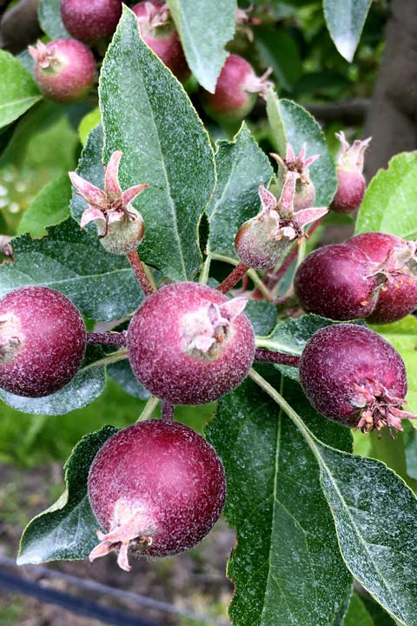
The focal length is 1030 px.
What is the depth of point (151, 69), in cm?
21.7
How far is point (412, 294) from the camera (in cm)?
24.1
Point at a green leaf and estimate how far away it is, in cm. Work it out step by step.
Position in the image: (156, 149)
Endpoints: (125, 8), (188, 279)
Size in pixels = sqrt((188 - 125)^2 + (279 - 8)^2) = 278 px
Physical size: about 6.0 cm
Depth = focal length * physical size / size in pixels = 1030 * 6.0 / 278 = 22.2 cm
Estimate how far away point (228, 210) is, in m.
0.248
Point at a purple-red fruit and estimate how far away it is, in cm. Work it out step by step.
Position in the image: (155, 489)
Endpoints: (93, 559), (199, 436)
Size in pixels = sqrt((199 - 93)^2 + (559 - 436)^2) = 162 px
Physical size: about 3.1 cm
Depth = focal length * physical size / size in pixels = 1030 * 3.1 / 162 = 19.7 cm
